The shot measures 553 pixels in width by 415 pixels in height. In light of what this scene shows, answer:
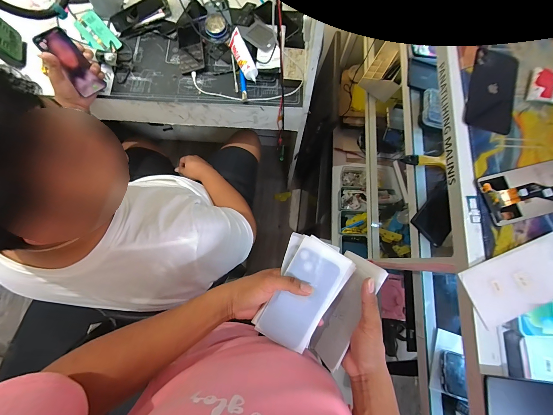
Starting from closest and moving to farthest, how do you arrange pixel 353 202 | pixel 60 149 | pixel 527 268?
pixel 60 149, pixel 527 268, pixel 353 202

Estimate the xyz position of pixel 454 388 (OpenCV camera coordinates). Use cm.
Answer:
(31.8, 32.4, 44.1)

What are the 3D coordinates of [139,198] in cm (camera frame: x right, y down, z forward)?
(-26.7, -1.7, 48.0)

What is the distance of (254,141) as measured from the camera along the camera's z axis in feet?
3.156

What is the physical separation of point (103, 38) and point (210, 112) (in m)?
0.369

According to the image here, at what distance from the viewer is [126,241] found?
1.336 feet

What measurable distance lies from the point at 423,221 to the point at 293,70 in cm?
51.9

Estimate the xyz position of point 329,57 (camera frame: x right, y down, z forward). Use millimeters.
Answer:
(202, -570, 938)

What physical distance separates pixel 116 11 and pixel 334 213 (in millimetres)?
1017

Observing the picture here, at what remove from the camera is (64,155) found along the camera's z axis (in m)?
0.284

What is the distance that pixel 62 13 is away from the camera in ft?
1.692

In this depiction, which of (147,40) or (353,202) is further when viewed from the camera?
(353,202)

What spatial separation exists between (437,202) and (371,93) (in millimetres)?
490

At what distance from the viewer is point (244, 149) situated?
0.914 m

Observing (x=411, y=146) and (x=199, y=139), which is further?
(x=199, y=139)

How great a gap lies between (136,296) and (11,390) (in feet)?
0.722

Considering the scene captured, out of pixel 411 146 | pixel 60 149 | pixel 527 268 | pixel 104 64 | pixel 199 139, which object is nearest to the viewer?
pixel 60 149

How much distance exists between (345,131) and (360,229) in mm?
442

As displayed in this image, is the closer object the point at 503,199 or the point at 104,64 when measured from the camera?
the point at 503,199

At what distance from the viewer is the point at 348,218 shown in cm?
108.5

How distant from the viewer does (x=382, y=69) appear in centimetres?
80.4

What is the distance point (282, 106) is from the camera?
679 millimetres

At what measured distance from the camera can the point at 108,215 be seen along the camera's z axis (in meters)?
0.455
